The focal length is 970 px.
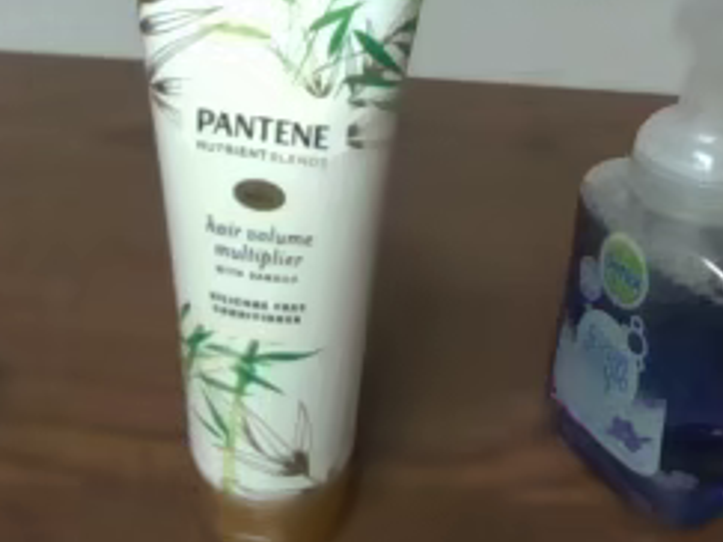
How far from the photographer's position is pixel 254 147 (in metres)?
0.232

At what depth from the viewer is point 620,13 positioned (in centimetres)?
57.6

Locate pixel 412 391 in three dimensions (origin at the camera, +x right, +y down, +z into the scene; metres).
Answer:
(0.020, 0.045, 0.369)

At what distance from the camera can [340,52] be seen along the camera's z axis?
0.719ft

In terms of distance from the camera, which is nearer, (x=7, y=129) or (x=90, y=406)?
(x=90, y=406)

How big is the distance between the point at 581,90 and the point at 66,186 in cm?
31.9

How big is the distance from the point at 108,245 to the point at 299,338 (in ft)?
0.686

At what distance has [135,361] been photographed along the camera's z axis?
0.378 m

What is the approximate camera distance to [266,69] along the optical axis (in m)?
0.223

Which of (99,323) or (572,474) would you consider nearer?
(572,474)

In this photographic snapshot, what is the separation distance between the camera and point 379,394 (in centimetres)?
36.7

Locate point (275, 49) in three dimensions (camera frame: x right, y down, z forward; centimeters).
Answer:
(-1.9, -5.1, 22.1)

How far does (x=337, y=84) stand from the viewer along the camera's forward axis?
8.78 inches

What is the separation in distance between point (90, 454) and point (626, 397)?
0.588ft

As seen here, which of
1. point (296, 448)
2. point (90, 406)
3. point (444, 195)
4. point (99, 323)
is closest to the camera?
point (296, 448)

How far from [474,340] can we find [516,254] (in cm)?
7.0

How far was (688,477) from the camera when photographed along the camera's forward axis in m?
0.306

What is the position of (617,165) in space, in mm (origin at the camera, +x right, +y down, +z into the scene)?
(84, -35, 310)

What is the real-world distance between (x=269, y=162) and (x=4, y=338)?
19.9 cm

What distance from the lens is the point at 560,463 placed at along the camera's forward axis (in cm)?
33.9

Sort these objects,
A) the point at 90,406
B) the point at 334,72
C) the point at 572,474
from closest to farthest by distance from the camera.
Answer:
the point at 334,72, the point at 572,474, the point at 90,406

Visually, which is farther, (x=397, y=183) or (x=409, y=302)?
(x=397, y=183)

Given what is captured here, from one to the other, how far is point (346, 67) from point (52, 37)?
440 millimetres
